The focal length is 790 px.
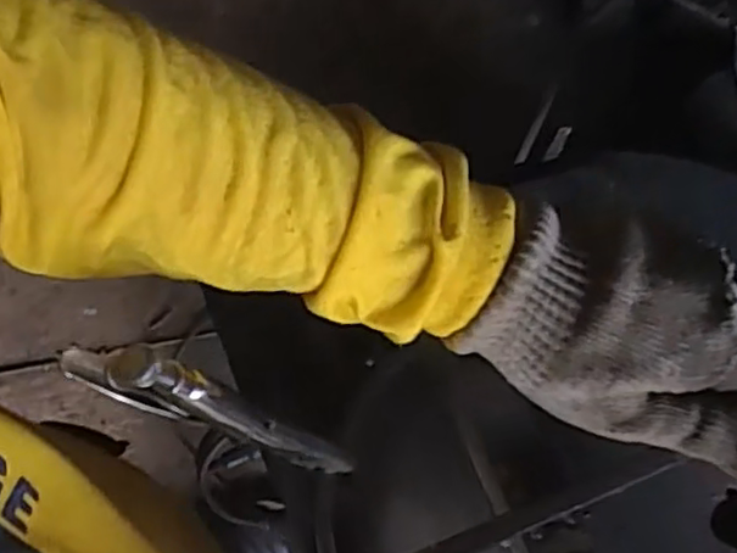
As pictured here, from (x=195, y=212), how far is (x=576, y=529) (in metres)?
0.199

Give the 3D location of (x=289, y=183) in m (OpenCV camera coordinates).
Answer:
(-0.028, -0.033, 0.283)

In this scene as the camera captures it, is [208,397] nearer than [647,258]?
Yes

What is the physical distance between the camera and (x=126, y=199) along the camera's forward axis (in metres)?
0.266

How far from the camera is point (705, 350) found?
0.965ft

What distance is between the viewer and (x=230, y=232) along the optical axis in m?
0.278

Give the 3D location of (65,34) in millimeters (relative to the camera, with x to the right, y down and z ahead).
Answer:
(-94, -75, 245)

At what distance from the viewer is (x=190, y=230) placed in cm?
27.8

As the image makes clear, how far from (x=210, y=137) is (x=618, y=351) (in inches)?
6.60

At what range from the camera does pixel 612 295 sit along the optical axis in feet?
0.985

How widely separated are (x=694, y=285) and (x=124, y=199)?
21.4 centimetres

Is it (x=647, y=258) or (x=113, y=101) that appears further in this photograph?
(x=647, y=258)

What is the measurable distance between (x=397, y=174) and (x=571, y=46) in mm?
1332

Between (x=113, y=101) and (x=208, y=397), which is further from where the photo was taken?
(x=208, y=397)

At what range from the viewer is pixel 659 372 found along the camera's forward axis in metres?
0.294

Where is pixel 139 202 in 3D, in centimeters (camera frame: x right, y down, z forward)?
(-7.8, -2.5, 26.8)

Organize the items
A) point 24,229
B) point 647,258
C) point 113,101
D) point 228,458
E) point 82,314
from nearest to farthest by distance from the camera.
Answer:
point 113,101
point 24,229
point 647,258
point 228,458
point 82,314

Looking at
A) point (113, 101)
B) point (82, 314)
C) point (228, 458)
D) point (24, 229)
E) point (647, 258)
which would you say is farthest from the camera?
point (82, 314)

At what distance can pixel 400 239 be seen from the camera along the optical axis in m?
0.293

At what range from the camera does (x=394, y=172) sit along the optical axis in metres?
0.293

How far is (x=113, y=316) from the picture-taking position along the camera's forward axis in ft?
4.390

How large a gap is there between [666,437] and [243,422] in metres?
0.163

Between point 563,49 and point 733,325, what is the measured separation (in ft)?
4.417
